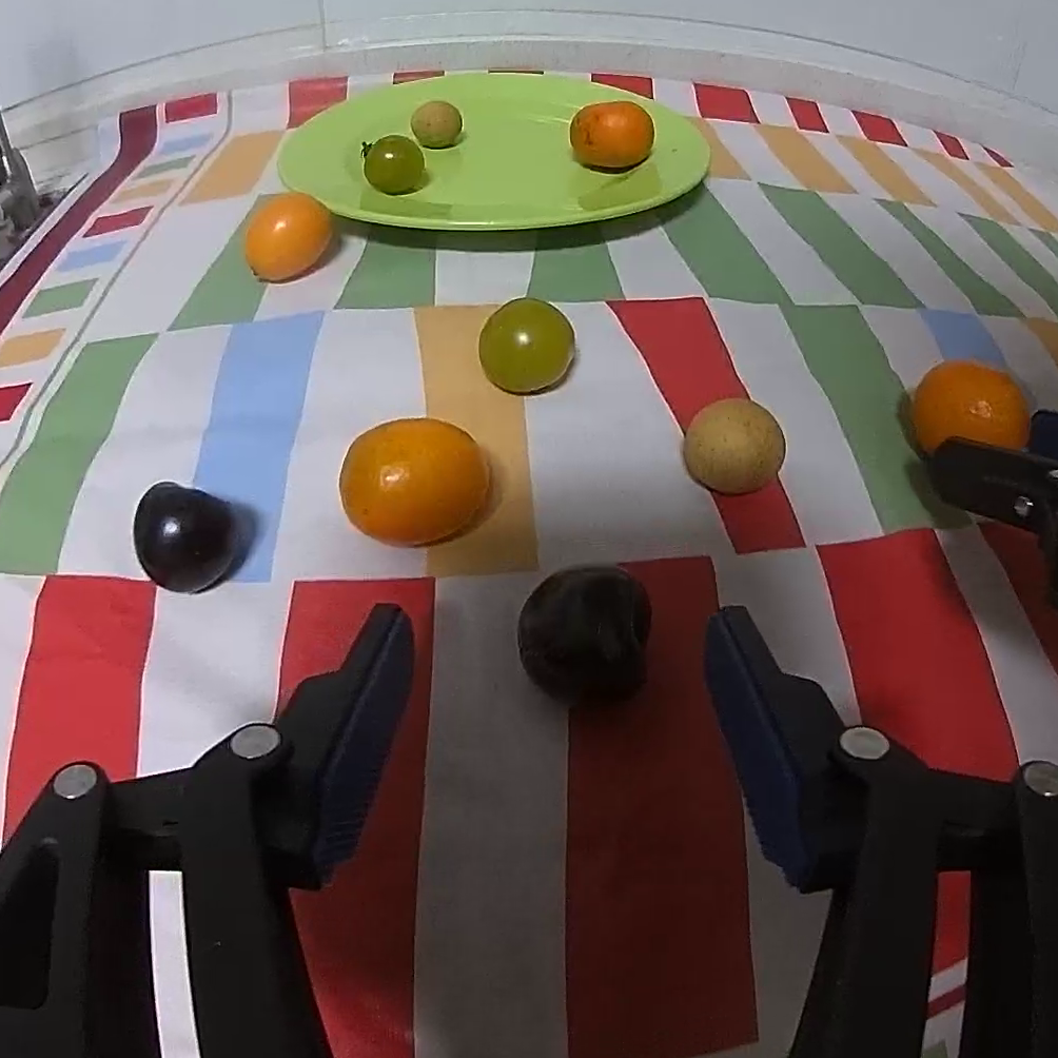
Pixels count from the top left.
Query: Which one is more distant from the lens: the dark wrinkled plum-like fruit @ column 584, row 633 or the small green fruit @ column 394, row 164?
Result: small green fruit
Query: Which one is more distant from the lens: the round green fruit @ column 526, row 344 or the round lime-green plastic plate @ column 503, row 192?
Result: round lime-green plastic plate
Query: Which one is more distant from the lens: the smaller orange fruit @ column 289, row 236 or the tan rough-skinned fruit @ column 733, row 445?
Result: smaller orange fruit
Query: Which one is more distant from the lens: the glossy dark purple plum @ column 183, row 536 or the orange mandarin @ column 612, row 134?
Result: orange mandarin
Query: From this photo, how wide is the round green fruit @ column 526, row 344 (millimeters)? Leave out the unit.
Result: 29
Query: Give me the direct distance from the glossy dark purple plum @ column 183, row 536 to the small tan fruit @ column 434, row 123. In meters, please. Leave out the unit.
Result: 0.255
